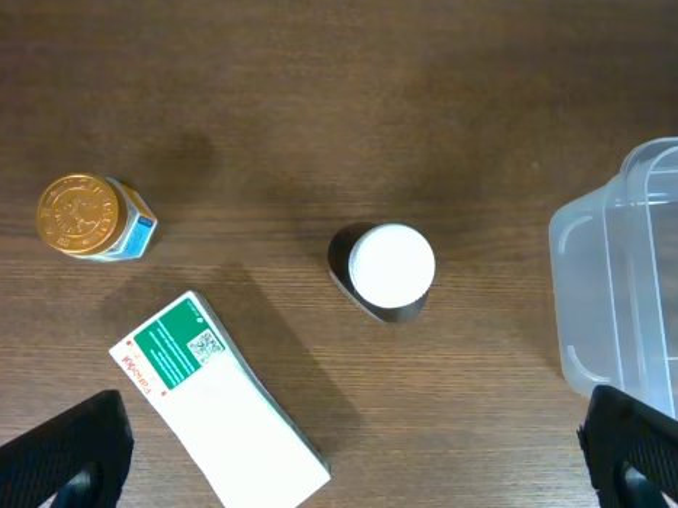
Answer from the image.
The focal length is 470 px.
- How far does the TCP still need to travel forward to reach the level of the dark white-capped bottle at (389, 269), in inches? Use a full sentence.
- Along the tool axis, the dark white-capped bottle at (389, 269) sits beyond the tool tip by 2.9 in.
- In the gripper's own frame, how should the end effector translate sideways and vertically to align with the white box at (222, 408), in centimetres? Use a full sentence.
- The in-plane displacement from the gripper axis to the white box at (222, 408) amounts to 6.9 cm left and 10.4 cm down.
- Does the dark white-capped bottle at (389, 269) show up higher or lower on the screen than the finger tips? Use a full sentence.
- In the camera image, the dark white-capped bottle at (389, 269) appears higher than the finger tips.
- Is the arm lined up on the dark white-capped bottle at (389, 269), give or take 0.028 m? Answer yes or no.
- Yes
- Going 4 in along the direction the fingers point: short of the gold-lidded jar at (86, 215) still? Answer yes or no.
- Yes
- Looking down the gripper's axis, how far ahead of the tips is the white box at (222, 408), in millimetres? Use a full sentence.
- In the gripper's forward direction, the gap from the tips to the white box at (222, 408) measures 105 mm.
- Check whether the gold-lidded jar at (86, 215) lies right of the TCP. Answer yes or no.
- No
